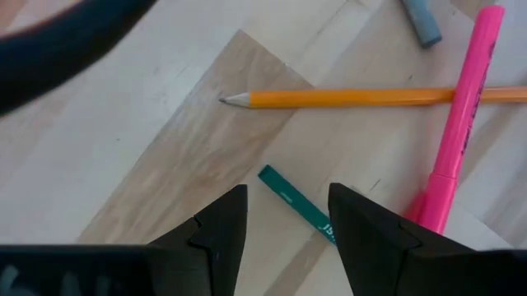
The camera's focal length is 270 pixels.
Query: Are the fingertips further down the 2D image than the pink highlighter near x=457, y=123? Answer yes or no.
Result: Yes.
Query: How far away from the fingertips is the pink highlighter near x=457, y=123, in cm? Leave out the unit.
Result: 8.1
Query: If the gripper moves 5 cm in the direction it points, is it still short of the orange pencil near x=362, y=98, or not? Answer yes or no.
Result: No.
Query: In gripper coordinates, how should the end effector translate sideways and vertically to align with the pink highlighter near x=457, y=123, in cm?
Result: 7.4 to the right; 2.7 up
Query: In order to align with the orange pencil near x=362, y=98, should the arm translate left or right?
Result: right
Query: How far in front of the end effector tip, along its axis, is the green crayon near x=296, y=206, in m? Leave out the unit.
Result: 0.013
